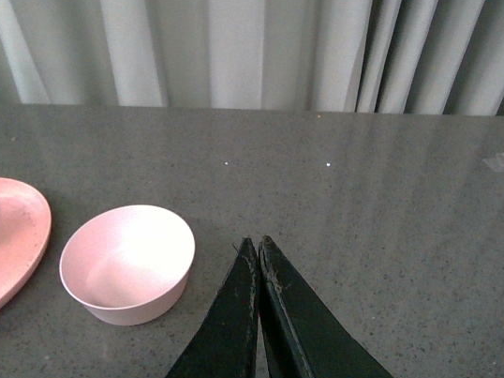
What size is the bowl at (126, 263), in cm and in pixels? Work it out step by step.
True size ≈ 12.2 cm
Opposite edges: (89, 311), (171, 212)
Size in pixels = sqrt((171 - 89)^2 + (311 - 212)^2) = 129 px
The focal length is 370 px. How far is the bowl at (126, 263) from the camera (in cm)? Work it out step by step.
Distance from the camera = focal length * true size / size in pixels = 370 * 12.2 / 129 = 35.0 cm
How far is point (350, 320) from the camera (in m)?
0.331
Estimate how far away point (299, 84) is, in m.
0.662
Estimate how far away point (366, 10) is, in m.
0.542
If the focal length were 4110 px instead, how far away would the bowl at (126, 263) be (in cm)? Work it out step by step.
Distance from the camera = focal length * true size / size in pixels = 4110 * 12.2 / 129 = 388.7 cm
